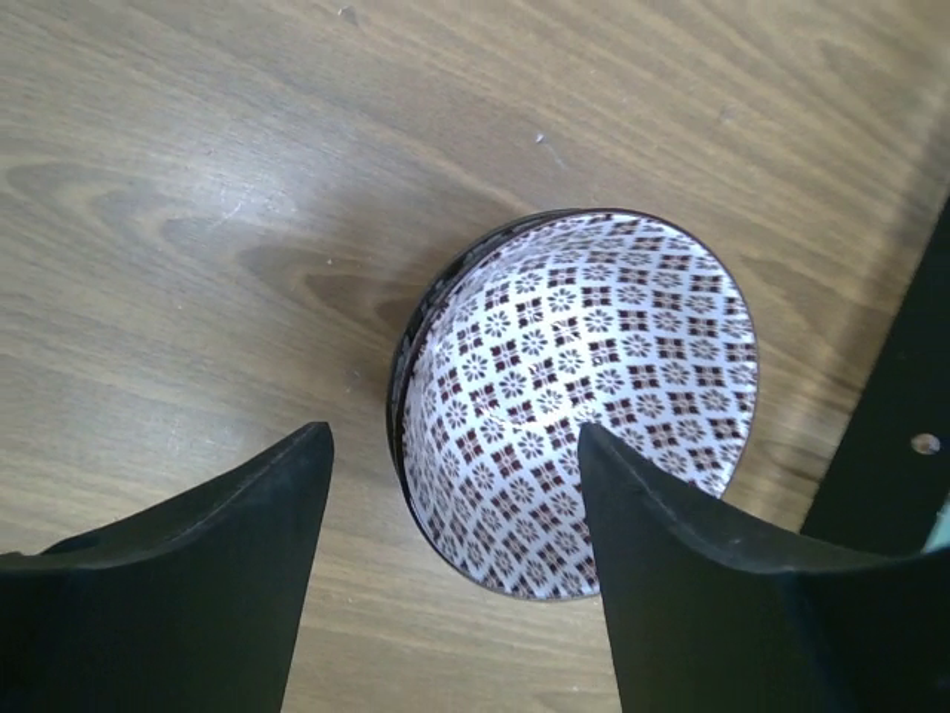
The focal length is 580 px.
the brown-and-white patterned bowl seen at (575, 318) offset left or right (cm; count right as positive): 4.1
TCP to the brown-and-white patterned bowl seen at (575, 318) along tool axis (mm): 66
